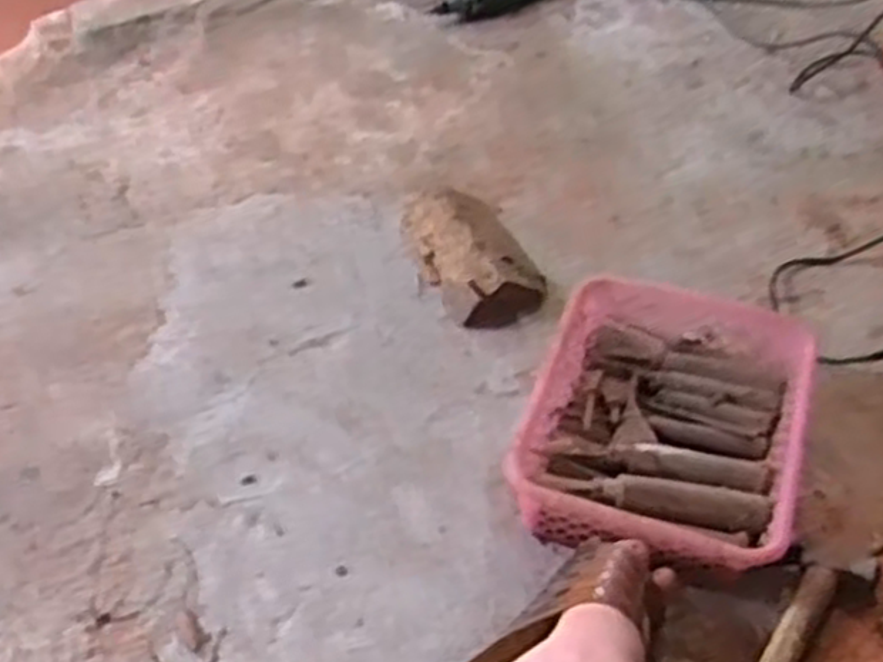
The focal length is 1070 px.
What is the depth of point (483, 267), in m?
1.17
